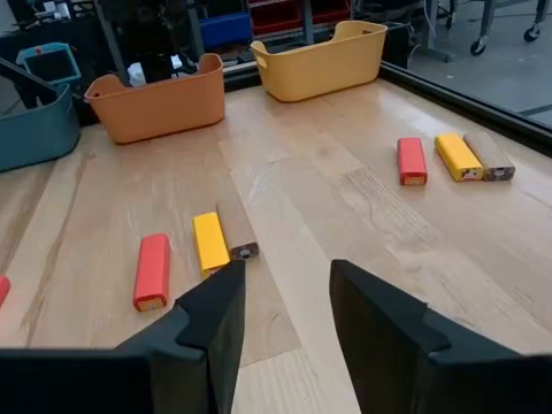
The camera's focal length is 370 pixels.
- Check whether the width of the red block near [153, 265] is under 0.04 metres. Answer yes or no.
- yes
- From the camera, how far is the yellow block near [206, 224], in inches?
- 13.2 inches
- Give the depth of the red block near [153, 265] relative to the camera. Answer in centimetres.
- 30.2 centimetres
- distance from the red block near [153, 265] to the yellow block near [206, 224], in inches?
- 2.4 inches
